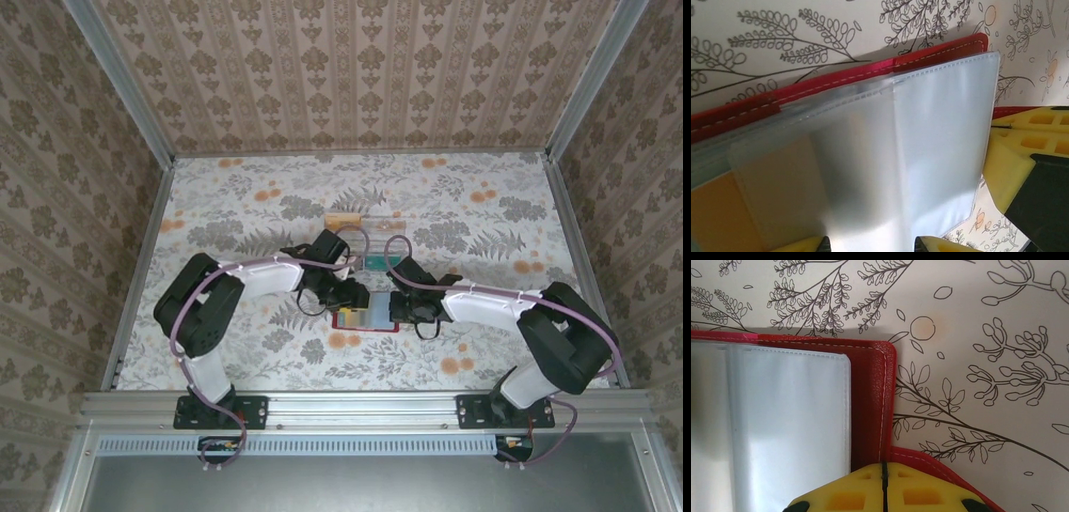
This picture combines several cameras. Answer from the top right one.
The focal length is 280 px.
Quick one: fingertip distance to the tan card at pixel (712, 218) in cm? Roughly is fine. Close to 5 cm.
